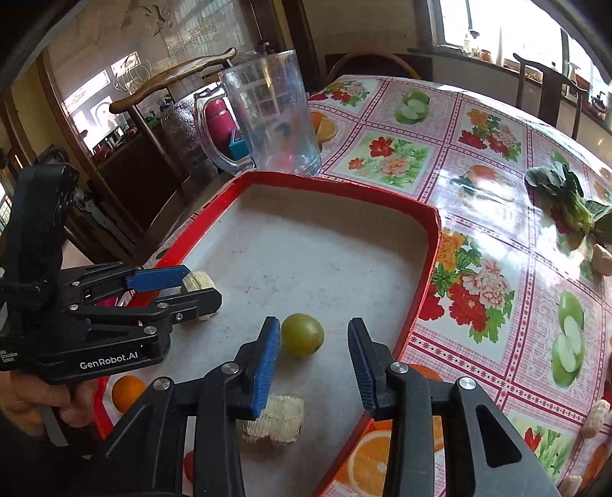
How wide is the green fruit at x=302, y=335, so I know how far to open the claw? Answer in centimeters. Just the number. 3
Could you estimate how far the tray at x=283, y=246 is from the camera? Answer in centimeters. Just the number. 20
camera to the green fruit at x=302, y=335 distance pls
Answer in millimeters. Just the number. 132
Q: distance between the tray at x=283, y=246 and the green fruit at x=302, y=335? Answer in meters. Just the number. 0.09
